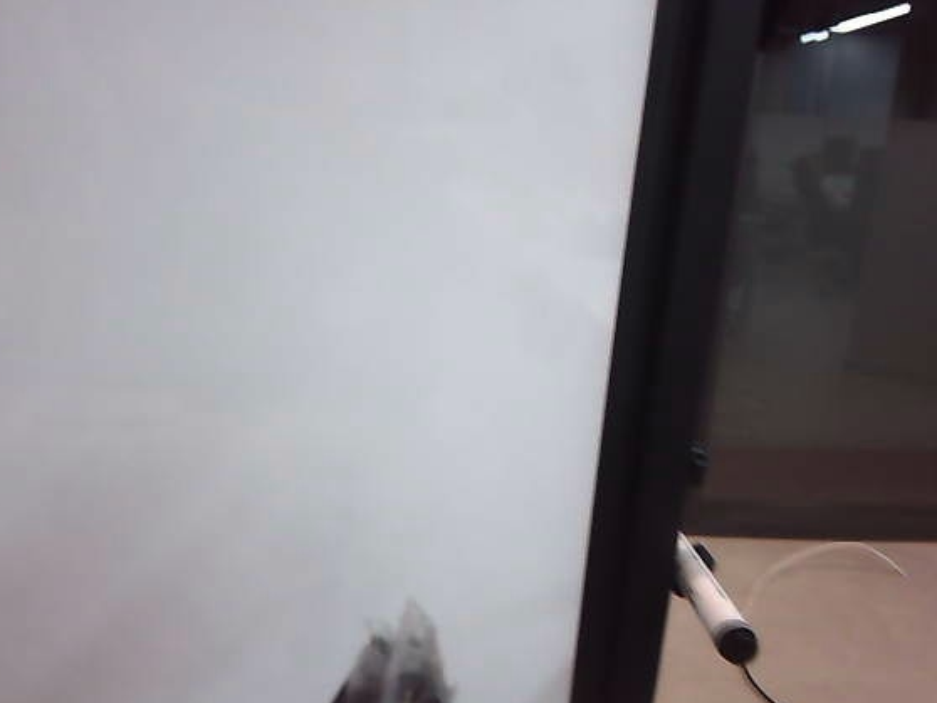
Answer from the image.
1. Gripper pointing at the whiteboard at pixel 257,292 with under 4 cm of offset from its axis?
no
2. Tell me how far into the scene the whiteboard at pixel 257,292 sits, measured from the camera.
Depth: 30.6 cm.
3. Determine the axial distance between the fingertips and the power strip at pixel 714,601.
Estimated 14.9 cm.
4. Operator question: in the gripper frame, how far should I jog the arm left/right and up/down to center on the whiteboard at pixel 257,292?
It's 7.9 cm left and 5.7 cm down.
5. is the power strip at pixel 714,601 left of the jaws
no
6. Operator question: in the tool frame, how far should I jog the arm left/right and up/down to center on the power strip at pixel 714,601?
Shift 10.5 cm right and 16.1 cm down.
